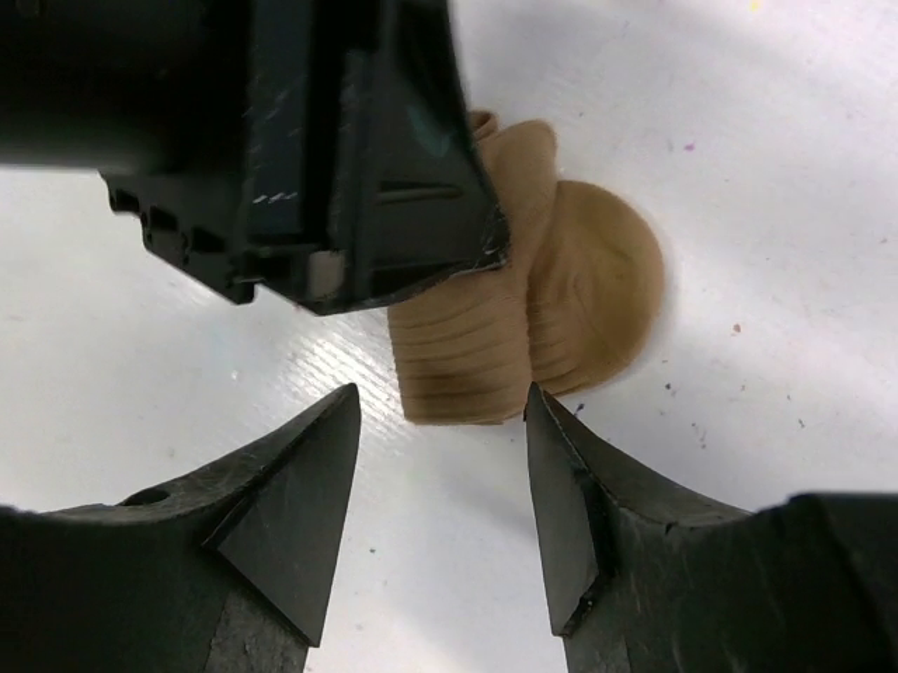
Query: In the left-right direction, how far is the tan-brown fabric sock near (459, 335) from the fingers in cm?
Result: Right 0.5 cm.
